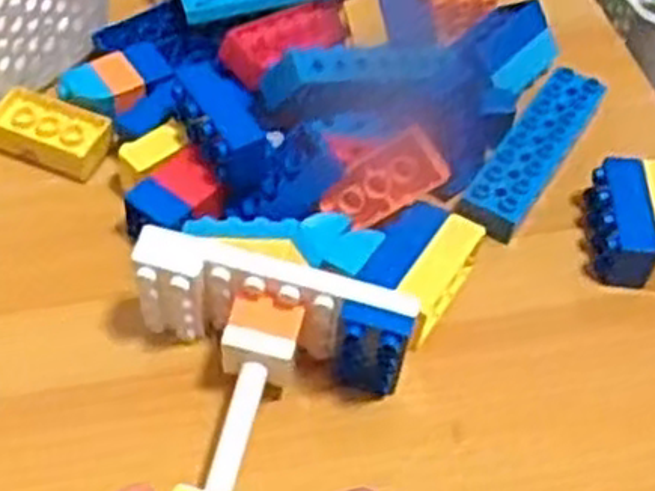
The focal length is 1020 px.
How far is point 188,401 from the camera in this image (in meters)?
0.48

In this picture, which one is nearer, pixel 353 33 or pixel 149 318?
pixel 149 318

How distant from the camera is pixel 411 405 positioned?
0.49m

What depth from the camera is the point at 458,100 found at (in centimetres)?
58.0

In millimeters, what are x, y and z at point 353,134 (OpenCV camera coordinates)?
(14, -62, 571)

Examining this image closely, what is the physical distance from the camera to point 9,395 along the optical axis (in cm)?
48.5

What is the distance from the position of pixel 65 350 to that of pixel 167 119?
0.14 m

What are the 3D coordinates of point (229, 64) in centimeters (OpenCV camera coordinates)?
(-5.5, -10.2, 56.9)

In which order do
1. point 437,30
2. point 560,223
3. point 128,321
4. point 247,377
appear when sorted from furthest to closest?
point 437,30 > point 560,223 > point 128,321 > point 247,377

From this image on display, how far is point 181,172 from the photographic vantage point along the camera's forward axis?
0.53 meters

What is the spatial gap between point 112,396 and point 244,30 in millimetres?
224

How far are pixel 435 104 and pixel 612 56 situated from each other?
169 millimetres

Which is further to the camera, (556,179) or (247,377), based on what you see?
(556,179)

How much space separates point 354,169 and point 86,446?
19.7 centimetres

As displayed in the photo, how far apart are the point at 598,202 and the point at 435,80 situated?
0.11 m

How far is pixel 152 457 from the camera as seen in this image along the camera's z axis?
46.9 cm

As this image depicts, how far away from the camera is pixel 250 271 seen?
1.493 ft

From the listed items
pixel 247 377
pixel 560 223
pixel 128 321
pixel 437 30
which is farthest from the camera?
pixel 437 30

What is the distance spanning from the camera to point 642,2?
874 mm

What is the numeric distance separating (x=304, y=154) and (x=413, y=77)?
9.1 centimetres

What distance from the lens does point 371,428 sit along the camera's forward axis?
479 millimetres

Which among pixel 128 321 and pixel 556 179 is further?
pixel 556 179

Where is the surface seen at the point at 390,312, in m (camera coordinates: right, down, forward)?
(0.027, 0.029, 0.445)
